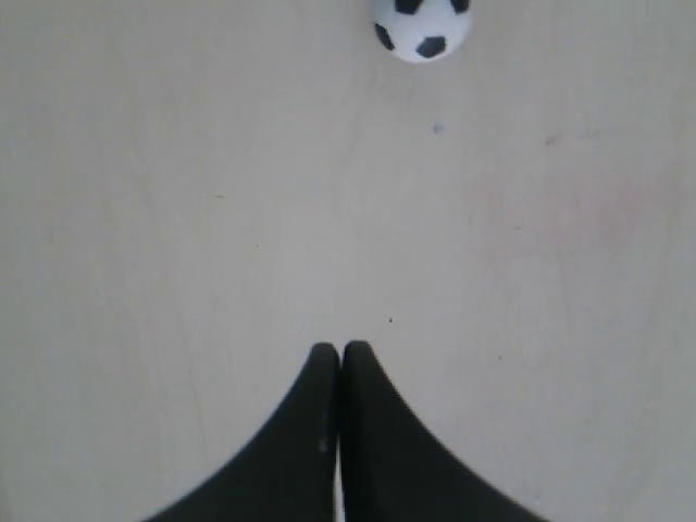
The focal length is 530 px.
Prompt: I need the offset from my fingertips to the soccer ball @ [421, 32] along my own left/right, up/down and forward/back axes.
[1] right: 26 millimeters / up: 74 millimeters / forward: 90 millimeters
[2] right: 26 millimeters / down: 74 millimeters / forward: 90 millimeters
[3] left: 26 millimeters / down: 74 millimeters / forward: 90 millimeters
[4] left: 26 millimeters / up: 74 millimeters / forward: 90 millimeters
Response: [1] right: 26 millimeters / up: 74 millimeters / forward: 90 millimeters

